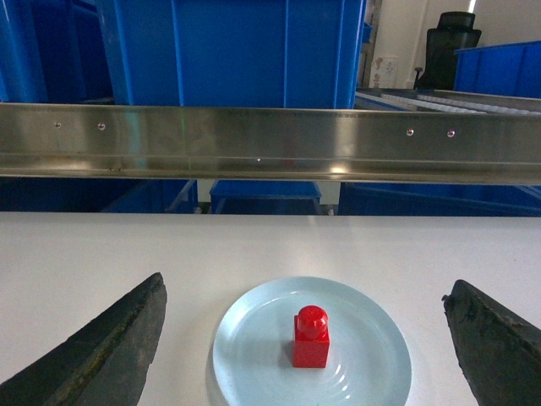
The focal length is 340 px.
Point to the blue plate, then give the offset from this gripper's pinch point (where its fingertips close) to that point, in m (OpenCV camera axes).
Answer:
(254,356), offset (-0.030, 0.118, 0.220)

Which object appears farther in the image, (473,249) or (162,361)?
(473,249)

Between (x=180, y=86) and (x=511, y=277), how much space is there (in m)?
0.49

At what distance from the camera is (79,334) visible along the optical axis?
72mm

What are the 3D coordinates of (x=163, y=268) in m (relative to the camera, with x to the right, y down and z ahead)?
(-0.146, 0.076, 0.432)

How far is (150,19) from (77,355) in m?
0.43

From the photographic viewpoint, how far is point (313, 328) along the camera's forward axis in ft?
0.94

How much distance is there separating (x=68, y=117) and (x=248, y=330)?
1.157ft

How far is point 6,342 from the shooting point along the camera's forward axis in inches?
13.16

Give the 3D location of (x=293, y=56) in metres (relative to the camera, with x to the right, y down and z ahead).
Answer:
(0.021, -0.188, 0.413)

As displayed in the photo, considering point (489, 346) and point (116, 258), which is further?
point (116, 258)

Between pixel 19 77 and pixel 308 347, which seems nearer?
pixel 308 347

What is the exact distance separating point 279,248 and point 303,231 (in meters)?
0.06

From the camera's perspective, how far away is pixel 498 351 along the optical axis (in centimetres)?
7.9

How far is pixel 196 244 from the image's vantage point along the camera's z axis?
1.562 feet

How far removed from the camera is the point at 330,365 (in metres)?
0.31

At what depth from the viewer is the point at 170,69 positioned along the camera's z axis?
1.370ft

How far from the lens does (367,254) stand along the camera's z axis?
18.44 inches
